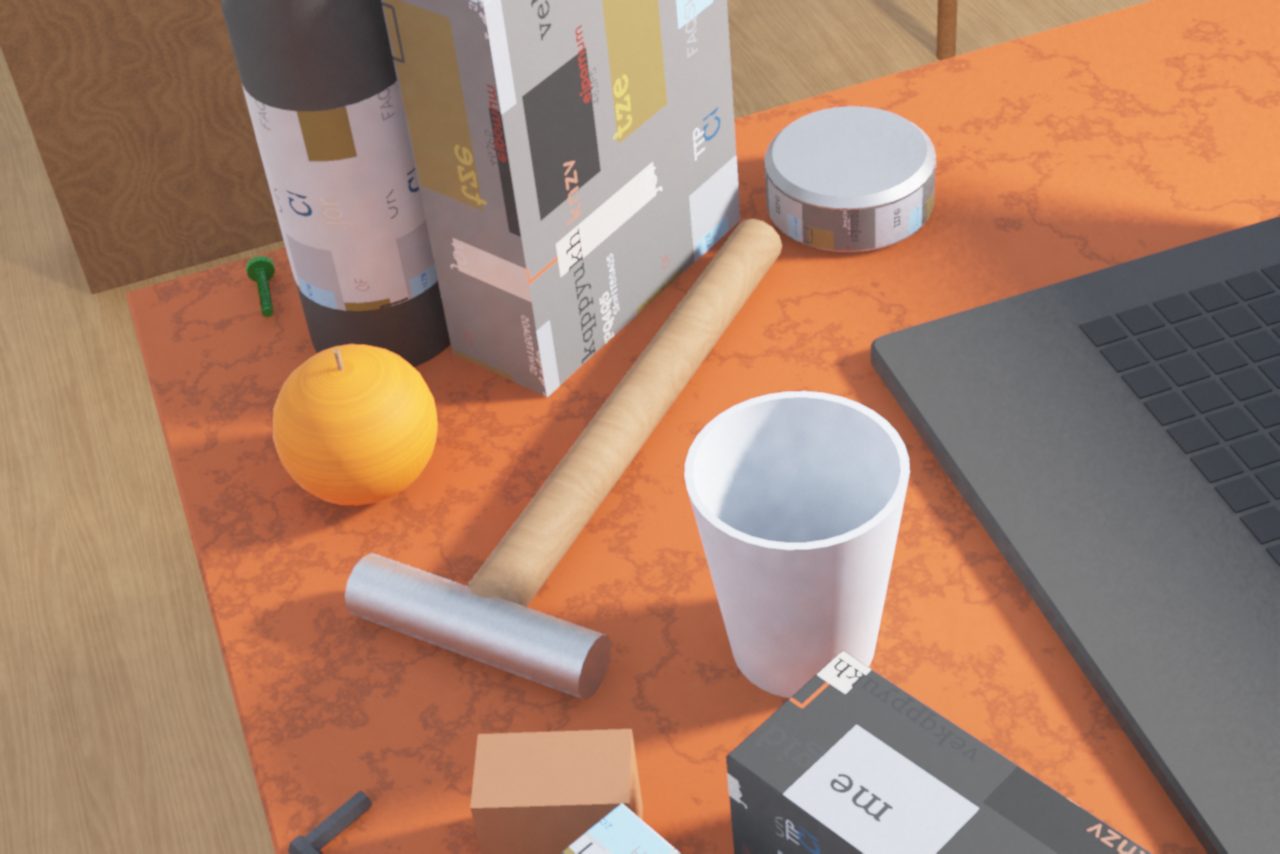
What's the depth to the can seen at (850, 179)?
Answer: about 92.1cm
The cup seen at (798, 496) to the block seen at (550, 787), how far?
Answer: about 16.1cm
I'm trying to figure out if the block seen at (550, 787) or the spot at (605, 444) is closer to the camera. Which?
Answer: the block seen at (550, 787)
